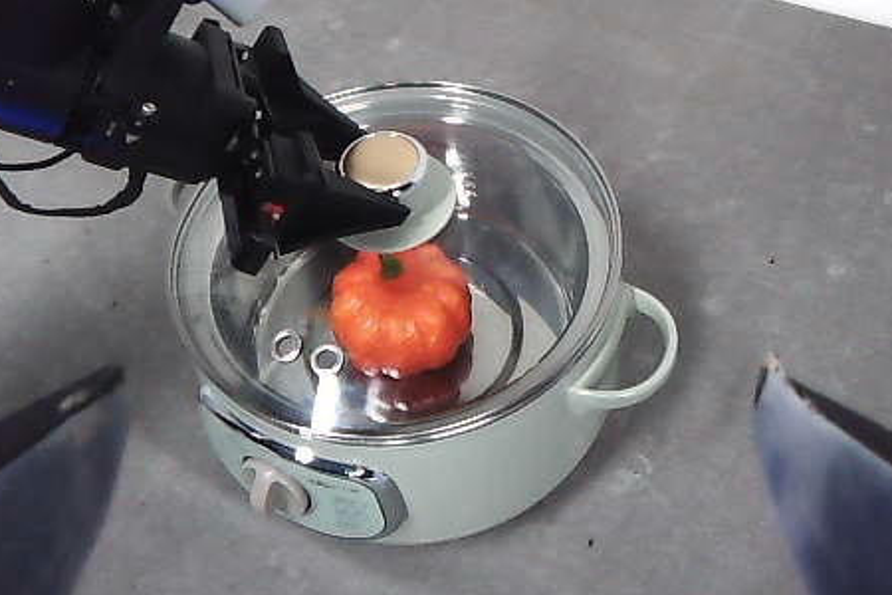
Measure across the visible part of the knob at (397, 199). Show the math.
True size ≈ 6.0 cm
Opposite edges: (397, 131), (397, 250)
Size in pixels = 250 - 131 = 119 px
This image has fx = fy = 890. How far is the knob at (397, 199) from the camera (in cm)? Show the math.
Depth = focal length × true size / size in pixels = 890 × 6.0 / 119 = 44.9 cm
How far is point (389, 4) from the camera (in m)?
0.838
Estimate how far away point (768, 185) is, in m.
0.666
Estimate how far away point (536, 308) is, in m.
0.572
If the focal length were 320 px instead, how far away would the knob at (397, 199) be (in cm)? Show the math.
Depth = focal length × true size / size in pixels = 320 × 6.0 / 119 = 16.1 cm
